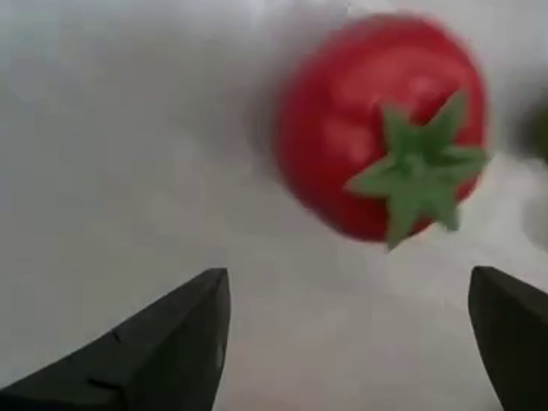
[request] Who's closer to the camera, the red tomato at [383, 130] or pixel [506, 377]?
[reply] pixel [506, 377]
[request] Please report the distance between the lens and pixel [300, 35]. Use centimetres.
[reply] approx. 18.7 cm
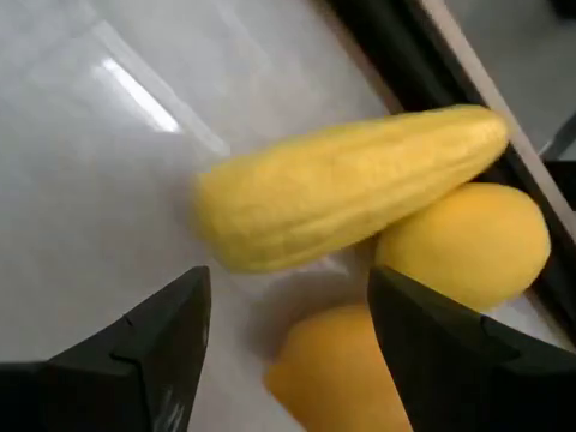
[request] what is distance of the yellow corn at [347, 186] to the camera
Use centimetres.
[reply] approx. 12.5 cm
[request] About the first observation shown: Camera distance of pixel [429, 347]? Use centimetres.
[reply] approx. 27.5 cm
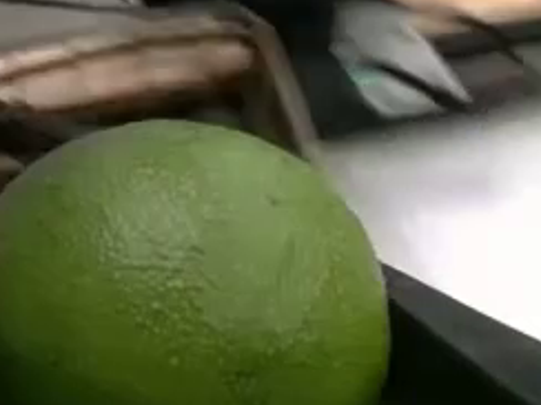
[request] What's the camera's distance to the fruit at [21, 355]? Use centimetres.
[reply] approx. 7.8 cm
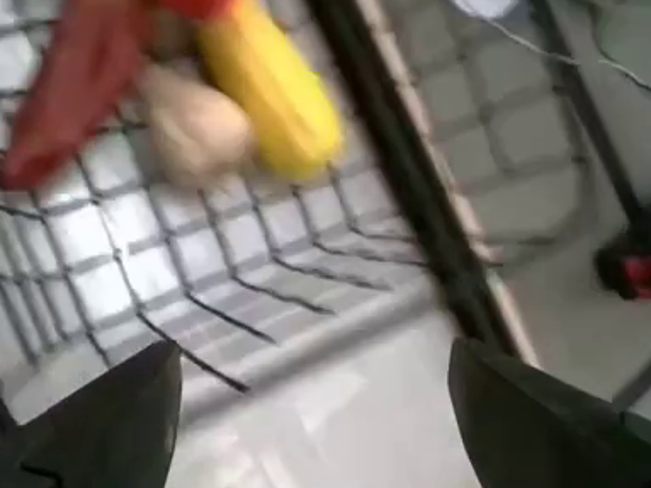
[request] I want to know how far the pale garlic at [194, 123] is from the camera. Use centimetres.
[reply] approx. 25.4 cm
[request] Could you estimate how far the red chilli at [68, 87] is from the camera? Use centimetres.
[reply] approx. 23.0 cm
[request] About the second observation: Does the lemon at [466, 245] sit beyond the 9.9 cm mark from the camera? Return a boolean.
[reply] true
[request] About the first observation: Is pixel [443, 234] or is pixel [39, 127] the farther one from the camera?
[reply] pixel [443, 234]
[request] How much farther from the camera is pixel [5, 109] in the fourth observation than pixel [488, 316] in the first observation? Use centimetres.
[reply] 15.2 cm
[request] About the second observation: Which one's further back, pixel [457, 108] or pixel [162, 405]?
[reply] pixel [457, 108]
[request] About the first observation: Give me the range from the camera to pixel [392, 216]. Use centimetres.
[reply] approx. 14.8 cm
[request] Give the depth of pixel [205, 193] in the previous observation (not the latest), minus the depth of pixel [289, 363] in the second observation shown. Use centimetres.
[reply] -7.2 cm
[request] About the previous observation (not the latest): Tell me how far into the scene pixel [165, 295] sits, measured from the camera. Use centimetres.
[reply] approx. 7.7 cm
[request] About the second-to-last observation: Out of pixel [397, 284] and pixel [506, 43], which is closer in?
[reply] pixel [397, 284]
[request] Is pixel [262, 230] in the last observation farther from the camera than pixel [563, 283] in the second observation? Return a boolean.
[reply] true
